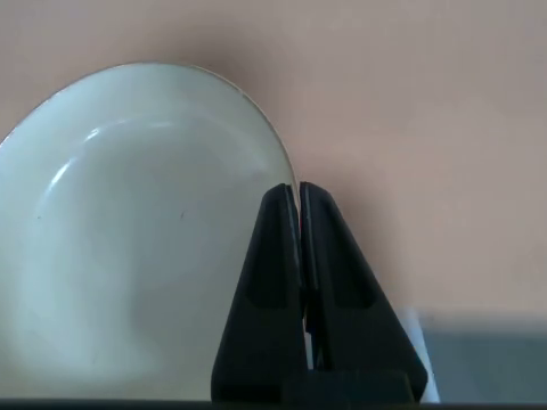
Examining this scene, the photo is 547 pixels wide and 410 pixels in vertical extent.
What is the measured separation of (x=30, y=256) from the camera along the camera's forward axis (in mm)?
155

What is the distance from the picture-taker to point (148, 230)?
0.514ft

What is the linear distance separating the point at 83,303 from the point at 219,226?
6.6 centimetres

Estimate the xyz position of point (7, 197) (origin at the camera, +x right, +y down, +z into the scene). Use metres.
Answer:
(-0.111, -0.003, 0.152)

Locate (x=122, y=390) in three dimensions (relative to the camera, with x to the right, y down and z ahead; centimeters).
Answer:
(-5.8, 7.1, 14.1)

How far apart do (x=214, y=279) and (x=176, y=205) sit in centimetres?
3.5

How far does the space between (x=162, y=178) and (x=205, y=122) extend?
3.1 cm

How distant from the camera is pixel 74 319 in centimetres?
15.1

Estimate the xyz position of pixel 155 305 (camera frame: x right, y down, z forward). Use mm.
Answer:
(-48, 41, 151)

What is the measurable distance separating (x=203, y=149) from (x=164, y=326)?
73 mm

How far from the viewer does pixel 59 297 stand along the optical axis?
15.4 centimetres

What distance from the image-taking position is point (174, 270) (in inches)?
5.97

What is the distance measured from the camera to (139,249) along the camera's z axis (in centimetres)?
15.6

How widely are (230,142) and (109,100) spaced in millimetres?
57

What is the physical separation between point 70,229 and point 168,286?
5.0 centimetres

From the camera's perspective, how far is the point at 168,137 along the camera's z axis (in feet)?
0.523

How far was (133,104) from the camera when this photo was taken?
158 mm

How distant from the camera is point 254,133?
140 millimetres
